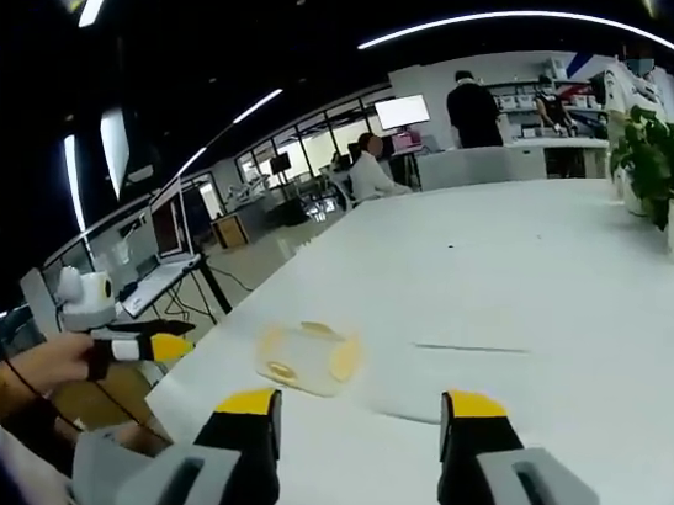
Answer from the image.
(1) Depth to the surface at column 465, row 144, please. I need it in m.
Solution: 1.864 m.
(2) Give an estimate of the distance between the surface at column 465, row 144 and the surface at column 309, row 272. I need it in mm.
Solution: 1919 mm.
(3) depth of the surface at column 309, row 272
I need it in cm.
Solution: 66.8 cm.
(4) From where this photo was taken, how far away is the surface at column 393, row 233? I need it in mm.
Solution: 729 mm.
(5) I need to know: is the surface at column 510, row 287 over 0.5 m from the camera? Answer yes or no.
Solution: No.
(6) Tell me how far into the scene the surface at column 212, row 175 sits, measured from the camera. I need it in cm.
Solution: 500.0 cm.
